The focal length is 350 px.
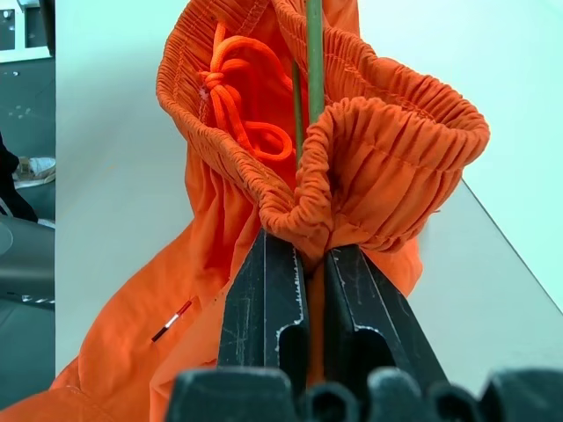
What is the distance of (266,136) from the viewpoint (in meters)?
0.142

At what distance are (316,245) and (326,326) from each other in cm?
1.7

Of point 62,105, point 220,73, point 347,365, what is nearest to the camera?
point 347,365

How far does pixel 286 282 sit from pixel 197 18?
11.9 centimetres

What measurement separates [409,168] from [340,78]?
4.9 cm

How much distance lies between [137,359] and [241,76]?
0.162m

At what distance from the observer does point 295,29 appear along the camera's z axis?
116 mm

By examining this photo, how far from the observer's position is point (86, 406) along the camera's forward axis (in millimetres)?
187

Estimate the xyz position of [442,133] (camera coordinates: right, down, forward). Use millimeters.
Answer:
(32, -15, 66)

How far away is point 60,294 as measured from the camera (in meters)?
0.253

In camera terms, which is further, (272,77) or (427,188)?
(272,77)

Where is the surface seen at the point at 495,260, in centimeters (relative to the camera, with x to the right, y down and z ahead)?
(18.6, 4.3, 29.1)

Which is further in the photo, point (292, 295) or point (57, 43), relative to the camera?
point (57, 43)

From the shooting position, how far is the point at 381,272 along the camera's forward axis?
2.71 inches

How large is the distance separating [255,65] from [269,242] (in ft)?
0.314

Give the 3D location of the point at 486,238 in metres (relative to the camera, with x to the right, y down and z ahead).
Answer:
(0.183, 0.025, 0.301)

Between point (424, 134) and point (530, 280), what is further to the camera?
point (530, 280)

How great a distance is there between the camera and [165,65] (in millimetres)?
133

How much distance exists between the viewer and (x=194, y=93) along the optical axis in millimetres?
134

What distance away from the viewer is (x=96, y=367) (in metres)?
0.193

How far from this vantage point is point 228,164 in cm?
9.3

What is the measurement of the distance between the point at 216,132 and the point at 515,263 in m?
0.301

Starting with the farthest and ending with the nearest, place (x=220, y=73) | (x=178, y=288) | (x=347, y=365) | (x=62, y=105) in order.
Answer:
(x=62, y=105)
(x=178, y=288)
(x=220, y=73)
(x=347, y=365)
